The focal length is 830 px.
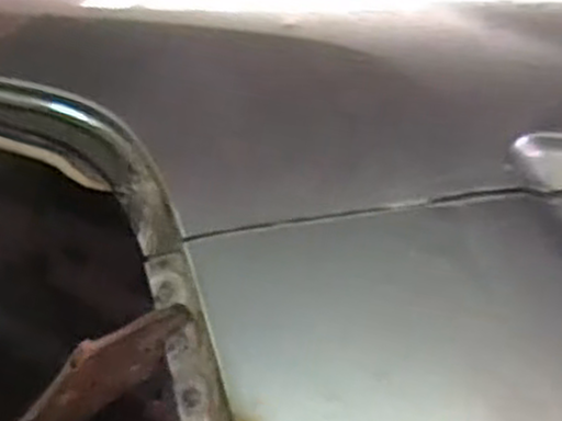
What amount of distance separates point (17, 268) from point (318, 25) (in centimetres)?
96.9

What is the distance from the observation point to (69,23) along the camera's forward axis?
63.7 cm

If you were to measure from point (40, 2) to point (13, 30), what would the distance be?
48mm

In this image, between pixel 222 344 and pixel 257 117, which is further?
pixel 257 117

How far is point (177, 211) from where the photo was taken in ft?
1.650

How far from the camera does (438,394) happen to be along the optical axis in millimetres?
391

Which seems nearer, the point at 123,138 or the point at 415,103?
the point at 415,103

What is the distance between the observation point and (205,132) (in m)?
0.521

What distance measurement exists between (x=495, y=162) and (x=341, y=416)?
148mm

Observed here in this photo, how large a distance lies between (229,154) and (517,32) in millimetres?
165

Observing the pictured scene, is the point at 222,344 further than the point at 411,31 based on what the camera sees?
No

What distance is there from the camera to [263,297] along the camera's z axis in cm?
44.2

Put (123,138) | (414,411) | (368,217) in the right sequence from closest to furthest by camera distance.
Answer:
(414,411), (368,217), (123,138)

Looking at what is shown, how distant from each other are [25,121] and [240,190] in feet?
0.705

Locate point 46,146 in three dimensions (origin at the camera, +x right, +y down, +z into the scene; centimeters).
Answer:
(-17.3, -4.8, 60.3)

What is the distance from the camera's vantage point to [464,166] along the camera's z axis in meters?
0.443

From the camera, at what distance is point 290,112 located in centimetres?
50.0

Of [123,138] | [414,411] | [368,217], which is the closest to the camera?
[414,411]

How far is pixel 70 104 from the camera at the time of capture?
576mm

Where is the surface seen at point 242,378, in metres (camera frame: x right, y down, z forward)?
(-0.020, 0.088, 0.434)

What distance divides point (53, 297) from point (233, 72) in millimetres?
987

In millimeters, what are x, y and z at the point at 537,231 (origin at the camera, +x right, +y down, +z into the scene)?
(117, 11, 416)

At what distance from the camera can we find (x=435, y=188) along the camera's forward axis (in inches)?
17.34
